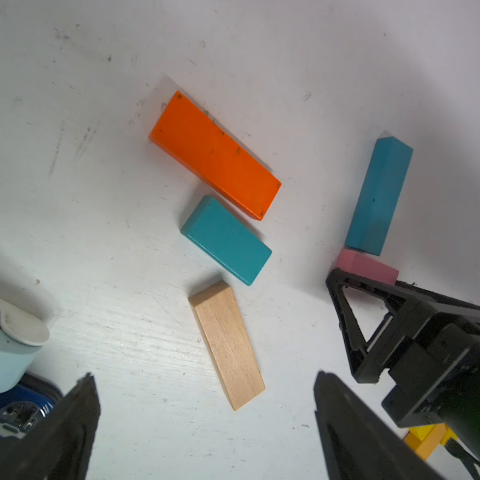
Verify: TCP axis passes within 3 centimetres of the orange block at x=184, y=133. no
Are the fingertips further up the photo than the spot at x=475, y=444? yes
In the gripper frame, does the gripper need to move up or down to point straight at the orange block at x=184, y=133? up
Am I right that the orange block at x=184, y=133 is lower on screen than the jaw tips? no
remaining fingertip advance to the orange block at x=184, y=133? 10.6 centimetres
